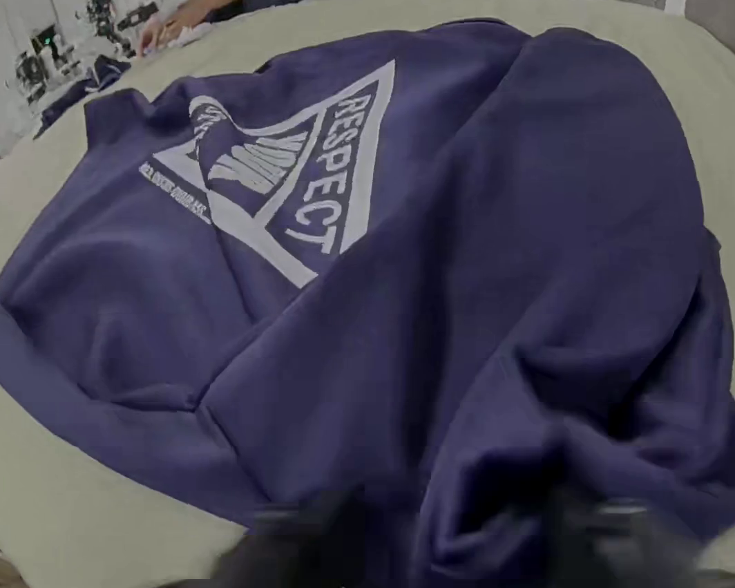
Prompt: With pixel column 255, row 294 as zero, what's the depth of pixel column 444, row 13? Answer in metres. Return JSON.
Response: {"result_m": 0.328}

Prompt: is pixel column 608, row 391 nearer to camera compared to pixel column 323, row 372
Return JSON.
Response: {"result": true}

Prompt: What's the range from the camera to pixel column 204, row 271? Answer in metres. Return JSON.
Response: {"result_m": 0.218}

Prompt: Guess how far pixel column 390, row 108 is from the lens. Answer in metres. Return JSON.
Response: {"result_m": 0.257}

